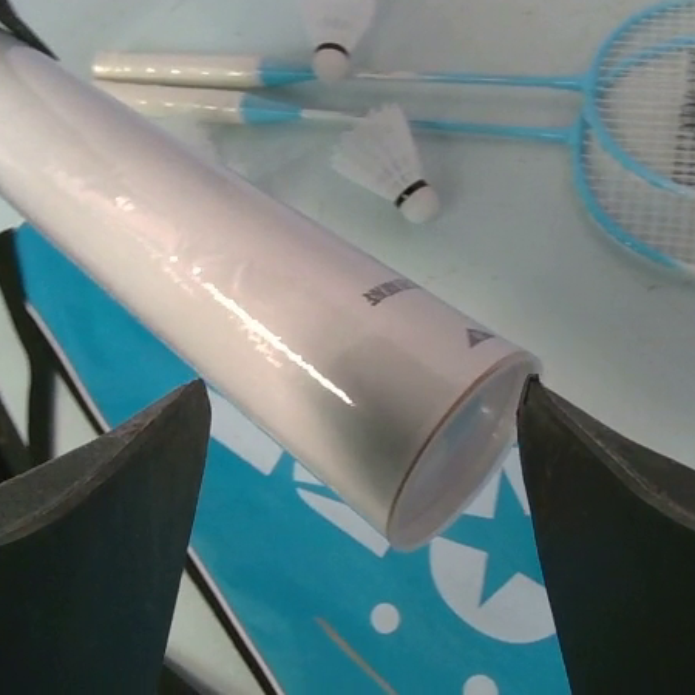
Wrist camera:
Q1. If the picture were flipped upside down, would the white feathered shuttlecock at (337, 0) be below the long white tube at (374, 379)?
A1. Yes

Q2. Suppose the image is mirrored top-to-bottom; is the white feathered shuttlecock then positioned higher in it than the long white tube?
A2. No

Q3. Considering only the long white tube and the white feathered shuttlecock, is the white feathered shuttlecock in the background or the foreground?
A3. The background

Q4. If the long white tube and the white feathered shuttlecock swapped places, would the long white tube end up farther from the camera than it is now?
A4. Yes

